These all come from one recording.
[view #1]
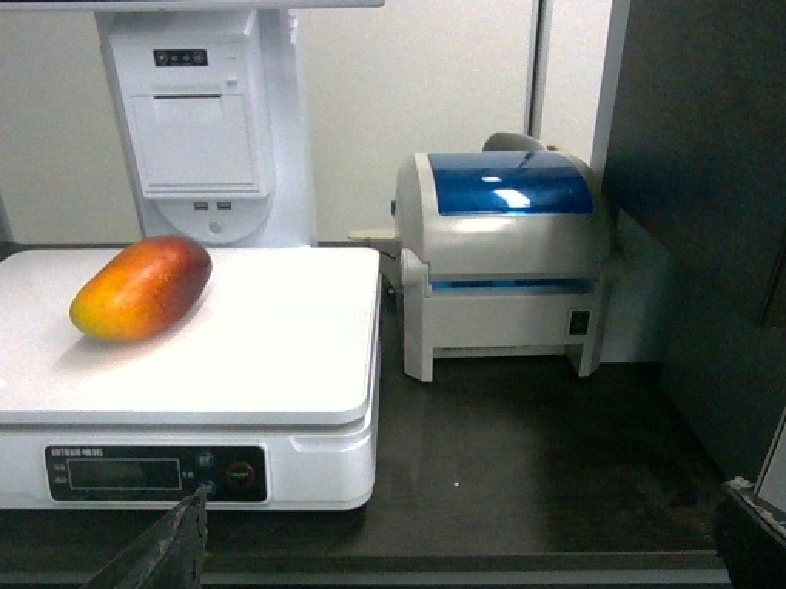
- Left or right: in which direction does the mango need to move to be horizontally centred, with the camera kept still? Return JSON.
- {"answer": "right"}
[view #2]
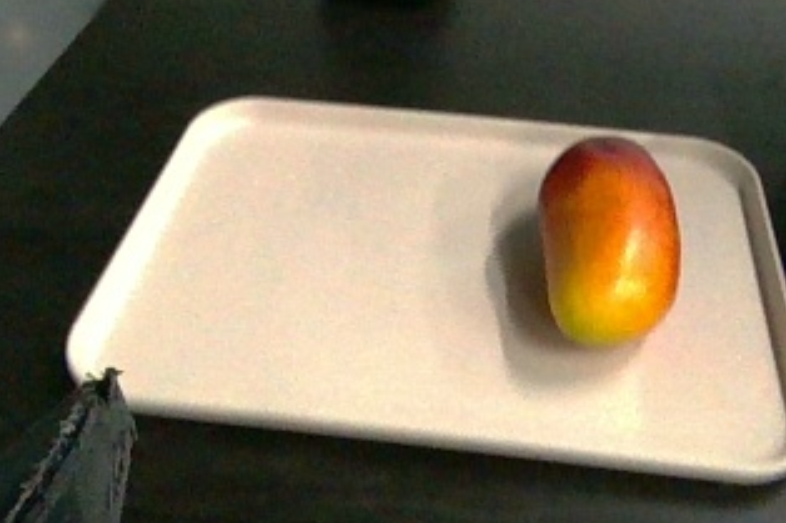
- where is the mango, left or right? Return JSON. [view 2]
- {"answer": "right"}
